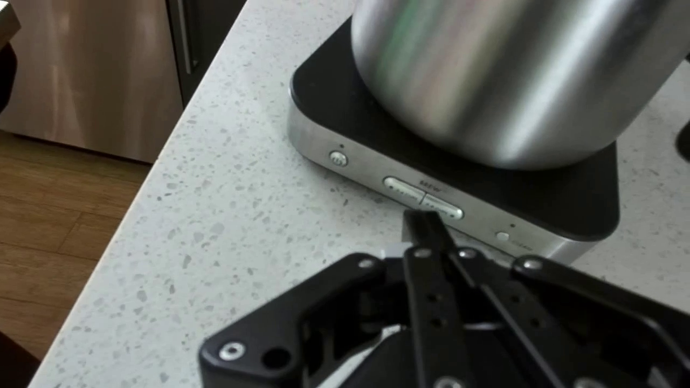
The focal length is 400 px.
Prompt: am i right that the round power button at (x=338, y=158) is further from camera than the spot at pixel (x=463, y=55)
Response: Yes.

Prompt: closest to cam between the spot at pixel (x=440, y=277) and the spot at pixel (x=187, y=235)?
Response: The spot at pixel (x=440, y=277).

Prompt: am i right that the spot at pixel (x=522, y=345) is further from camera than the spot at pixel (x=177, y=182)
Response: No.

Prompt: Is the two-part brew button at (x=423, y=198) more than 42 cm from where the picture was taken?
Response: No.

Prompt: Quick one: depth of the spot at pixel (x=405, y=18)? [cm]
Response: Around 16.7 cm.

